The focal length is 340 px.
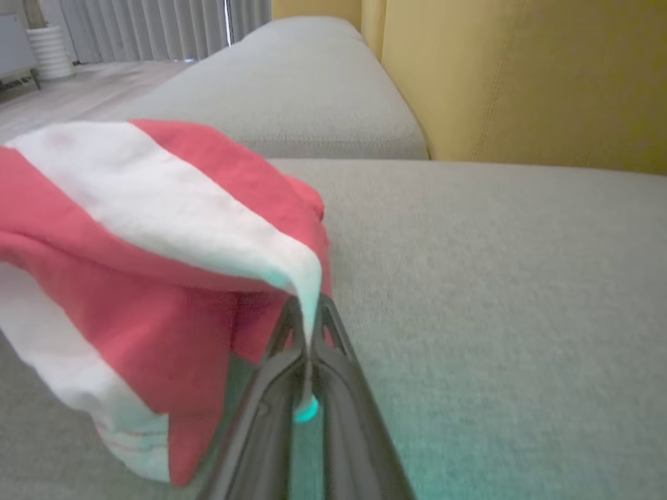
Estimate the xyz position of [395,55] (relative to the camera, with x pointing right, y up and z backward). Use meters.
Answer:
(0.171, 0.542, -1.011)

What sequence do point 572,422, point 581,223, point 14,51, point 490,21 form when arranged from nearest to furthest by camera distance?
point 572,422, point 581,223, point 490,21, point 14,51

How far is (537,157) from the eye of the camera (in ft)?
1.503

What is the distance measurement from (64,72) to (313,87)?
3184 millimetres

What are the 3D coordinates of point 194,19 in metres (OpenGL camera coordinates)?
(-1.259, 2.097, -3.133)

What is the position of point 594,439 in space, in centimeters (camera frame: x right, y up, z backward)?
(9.3, -6.8, -12.2)

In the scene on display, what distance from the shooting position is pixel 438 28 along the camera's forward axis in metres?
0.595

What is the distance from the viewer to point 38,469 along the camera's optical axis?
0.334 feet

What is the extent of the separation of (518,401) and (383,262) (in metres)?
0.090

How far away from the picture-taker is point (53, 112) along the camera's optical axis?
1891mm

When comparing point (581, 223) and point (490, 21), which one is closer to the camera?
point (581, 223)

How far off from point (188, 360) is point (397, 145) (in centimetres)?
48.6

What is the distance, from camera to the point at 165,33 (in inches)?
125.32

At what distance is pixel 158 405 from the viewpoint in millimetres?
95

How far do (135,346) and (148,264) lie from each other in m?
0.025

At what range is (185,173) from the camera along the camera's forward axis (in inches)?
5.05

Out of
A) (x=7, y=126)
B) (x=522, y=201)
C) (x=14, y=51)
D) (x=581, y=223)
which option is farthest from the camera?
(x=14, y=51)

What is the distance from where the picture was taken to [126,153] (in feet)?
0.427

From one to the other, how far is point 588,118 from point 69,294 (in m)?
0.531

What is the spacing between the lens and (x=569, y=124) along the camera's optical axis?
0.434 metres

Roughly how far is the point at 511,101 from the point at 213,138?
41.0 cm

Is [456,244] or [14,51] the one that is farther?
[14,51]

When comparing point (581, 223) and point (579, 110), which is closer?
point (581, 223)
